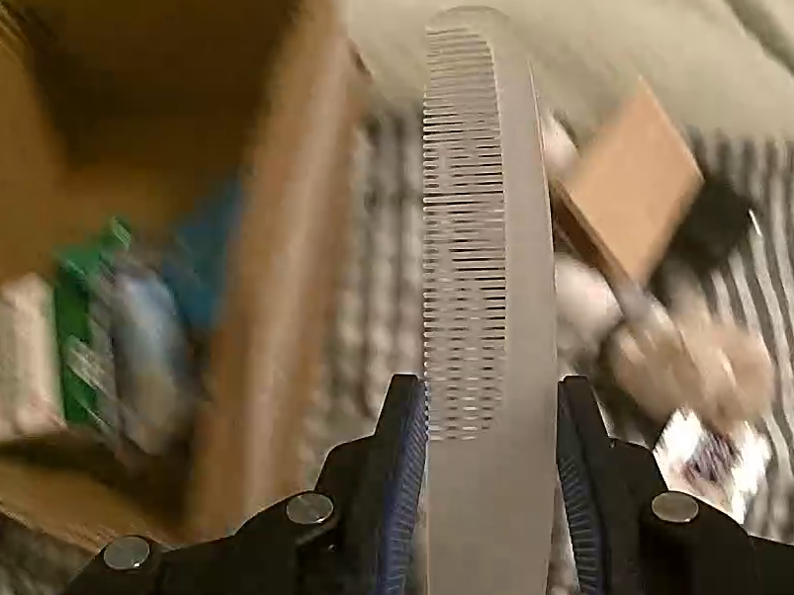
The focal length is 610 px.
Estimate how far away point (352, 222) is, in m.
0.376
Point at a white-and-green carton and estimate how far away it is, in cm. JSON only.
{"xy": [15, 354], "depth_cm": 23.1}
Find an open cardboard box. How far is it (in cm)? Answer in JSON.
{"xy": [274, 196], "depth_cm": 21.6}
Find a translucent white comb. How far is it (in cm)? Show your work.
Location: (485, 313)
Endpoints: (422, 361), (557, 361)
Size in the image = 557 − 422 = 135 px
Actual size ≈ 2.8 cm
Depth = focal length × actual size / size in the image = 610 × 2.8 / 135 = 12.7 cm
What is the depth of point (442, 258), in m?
0.128
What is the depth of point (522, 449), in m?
0.121
